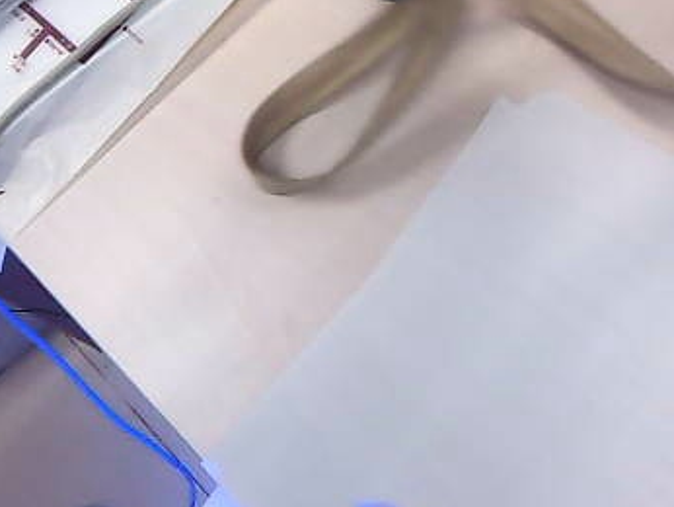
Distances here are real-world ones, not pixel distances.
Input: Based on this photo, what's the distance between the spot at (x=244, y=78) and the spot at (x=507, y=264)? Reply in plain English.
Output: The spot at (x=244, y=78) and the spot at (x=507, y=264) are 0.232 m apart.
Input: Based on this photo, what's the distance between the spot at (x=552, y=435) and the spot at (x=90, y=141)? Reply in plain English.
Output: The spot at (x=552, y=435) and the spot at (x=90, y=141) are 0.375 m apart.
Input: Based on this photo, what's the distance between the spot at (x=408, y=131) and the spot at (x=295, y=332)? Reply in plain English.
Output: The spot at (x=408, y=131) and the spot at (x=295, y=332) are 0.142 m apart.
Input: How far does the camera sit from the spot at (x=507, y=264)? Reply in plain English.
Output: Relative to the camera, the spot at (x=507, y=264) sits at a depth of 0.493 m.
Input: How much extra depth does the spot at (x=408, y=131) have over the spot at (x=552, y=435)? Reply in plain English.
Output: The difference in camera distance, the spot at (x=408, y=131) minus the spot at (x=552, y=435), is 0.096 m.
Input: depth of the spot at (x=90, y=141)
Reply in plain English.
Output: Relative to the camera, the spot at (x=90, y=141) sits at a depth of 0.627 m.
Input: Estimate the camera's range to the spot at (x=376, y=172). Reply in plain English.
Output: The spot at (x=376, y=172) lies at roughly 0.543 m from the camera.
